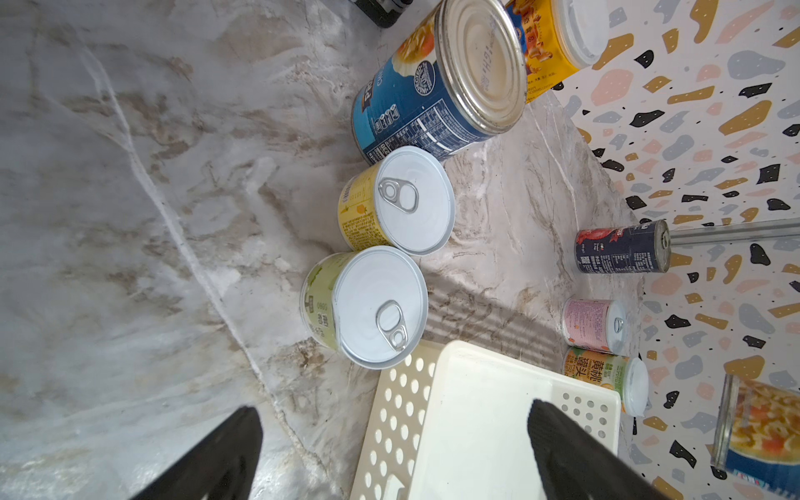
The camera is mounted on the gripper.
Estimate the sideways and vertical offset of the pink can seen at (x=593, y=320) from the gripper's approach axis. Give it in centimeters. 29.2 centimeters to the right, 17.2 centimeters down
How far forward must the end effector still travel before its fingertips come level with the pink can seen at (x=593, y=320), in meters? 0.269 meters
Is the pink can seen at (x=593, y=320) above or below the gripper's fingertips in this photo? above
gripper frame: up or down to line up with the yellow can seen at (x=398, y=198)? up
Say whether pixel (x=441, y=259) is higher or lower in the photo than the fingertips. higher
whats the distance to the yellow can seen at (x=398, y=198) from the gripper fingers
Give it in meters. 0.134 meters
